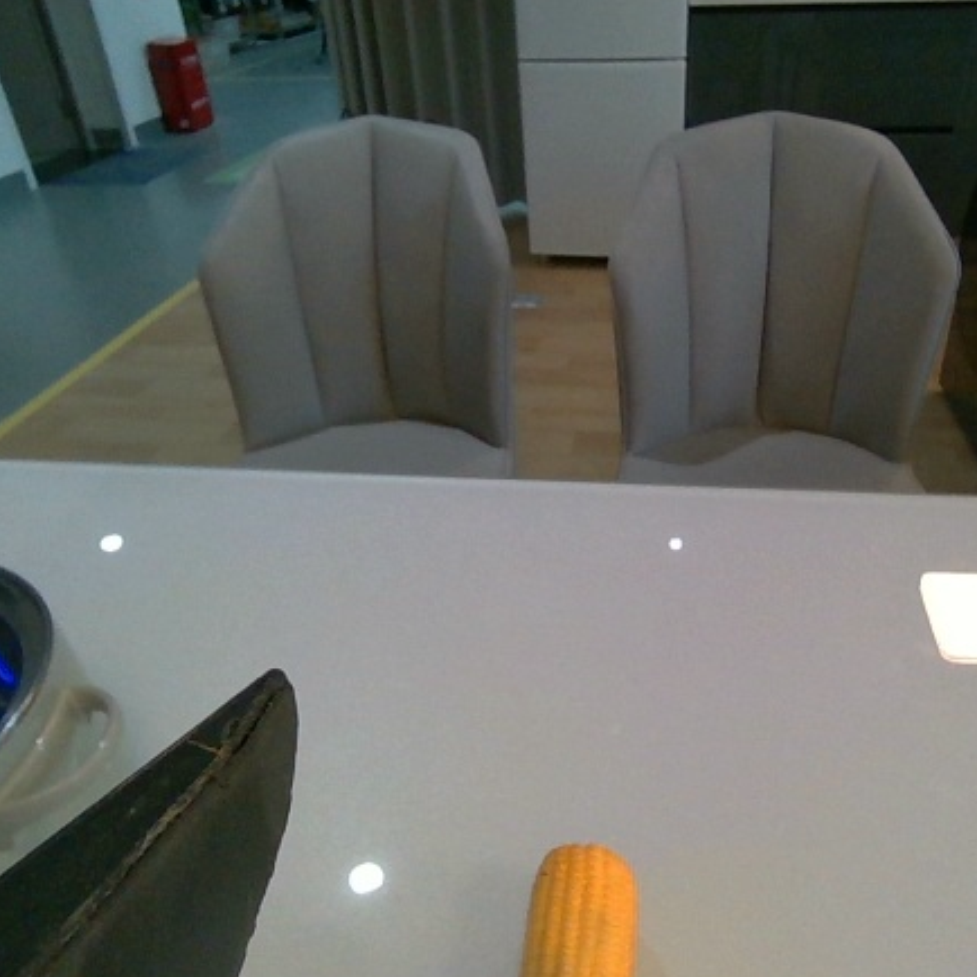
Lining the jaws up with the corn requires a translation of 13 mm to the left and 278 mm down.
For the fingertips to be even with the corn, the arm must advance 161 mm.
